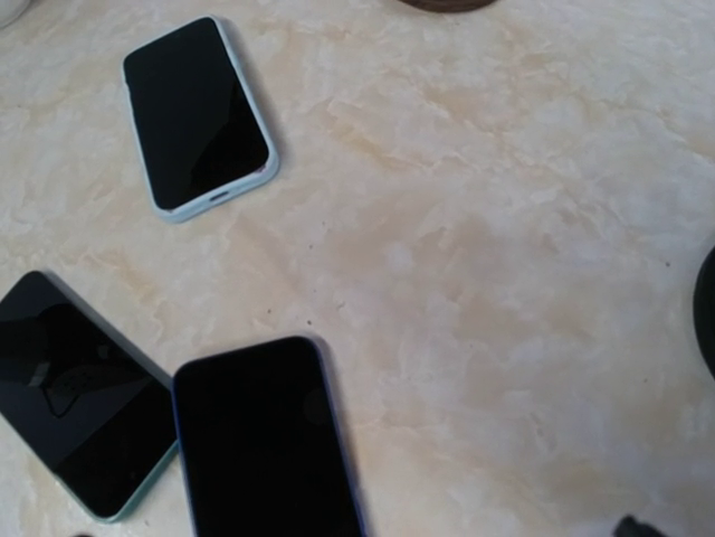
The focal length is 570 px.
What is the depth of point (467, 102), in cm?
31.2
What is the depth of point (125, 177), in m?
0.331
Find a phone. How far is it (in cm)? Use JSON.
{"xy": [207, 148], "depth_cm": 31.5}
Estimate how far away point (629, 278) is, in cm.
25.4
